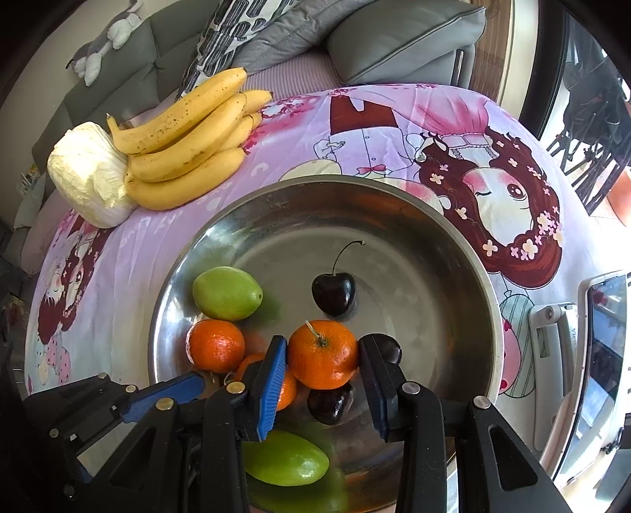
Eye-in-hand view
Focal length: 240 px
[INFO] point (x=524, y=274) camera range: 0.137 metres
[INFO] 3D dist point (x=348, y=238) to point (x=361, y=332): 0.070 metres
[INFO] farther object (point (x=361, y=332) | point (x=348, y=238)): point (x=348, y=238)
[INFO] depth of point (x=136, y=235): 0.236 metres
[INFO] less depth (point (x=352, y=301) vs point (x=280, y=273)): point (x=352, y=301)
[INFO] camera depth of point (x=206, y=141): 0.205 metres
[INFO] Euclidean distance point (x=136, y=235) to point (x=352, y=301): 0.274 metres
